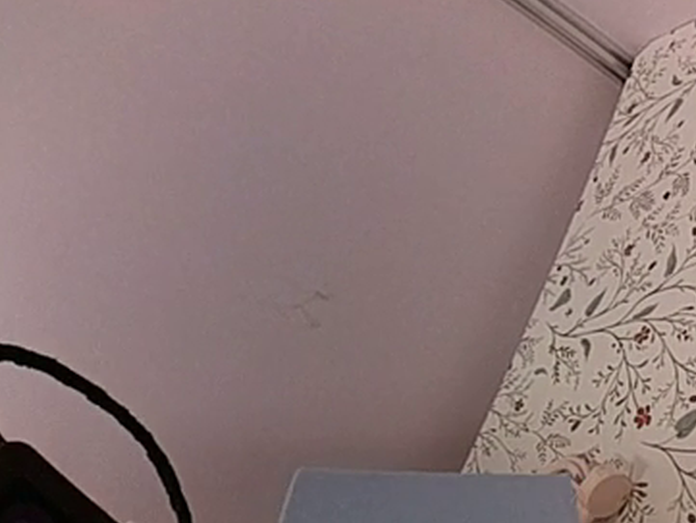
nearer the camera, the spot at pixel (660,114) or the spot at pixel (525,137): The spot at pixel (660,114)
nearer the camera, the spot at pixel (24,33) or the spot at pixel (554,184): The spot at pixel (24,33)
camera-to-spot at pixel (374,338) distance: 68.5 cm
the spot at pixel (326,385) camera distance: 66.8 cm
